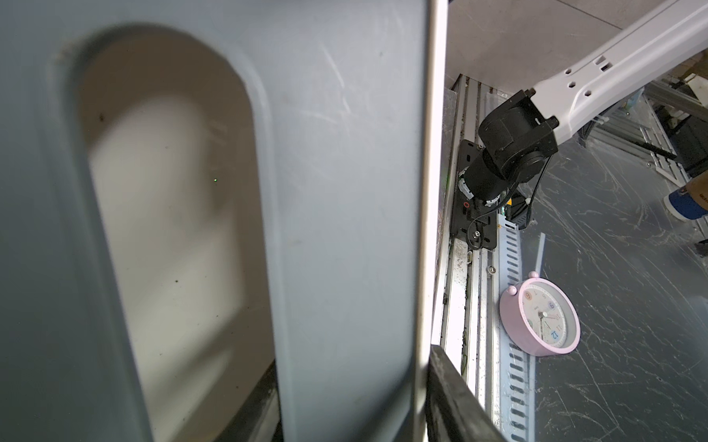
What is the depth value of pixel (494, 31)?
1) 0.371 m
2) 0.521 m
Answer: 2
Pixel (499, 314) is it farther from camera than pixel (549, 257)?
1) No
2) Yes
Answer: 1
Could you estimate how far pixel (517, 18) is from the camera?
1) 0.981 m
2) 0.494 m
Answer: 2
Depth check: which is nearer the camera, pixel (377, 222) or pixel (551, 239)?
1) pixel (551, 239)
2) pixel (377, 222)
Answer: 2
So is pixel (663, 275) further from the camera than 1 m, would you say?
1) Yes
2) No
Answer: 2
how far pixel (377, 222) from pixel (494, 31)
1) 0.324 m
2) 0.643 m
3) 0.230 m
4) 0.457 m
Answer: 2
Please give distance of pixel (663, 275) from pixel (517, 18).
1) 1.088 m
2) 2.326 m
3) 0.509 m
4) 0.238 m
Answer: 3
